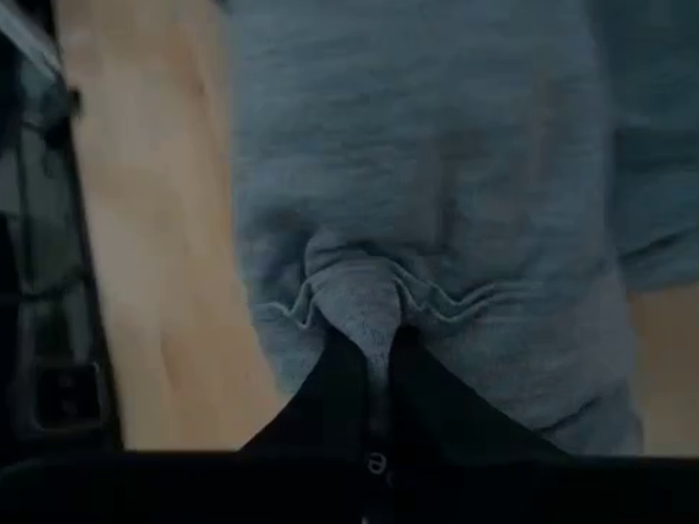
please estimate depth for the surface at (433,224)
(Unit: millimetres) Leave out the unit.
124
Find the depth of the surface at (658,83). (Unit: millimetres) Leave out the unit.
162
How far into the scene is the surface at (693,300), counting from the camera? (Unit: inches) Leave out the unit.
6.1
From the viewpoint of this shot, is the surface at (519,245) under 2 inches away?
no
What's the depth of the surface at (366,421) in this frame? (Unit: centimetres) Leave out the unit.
6.9
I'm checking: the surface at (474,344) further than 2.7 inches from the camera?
yes
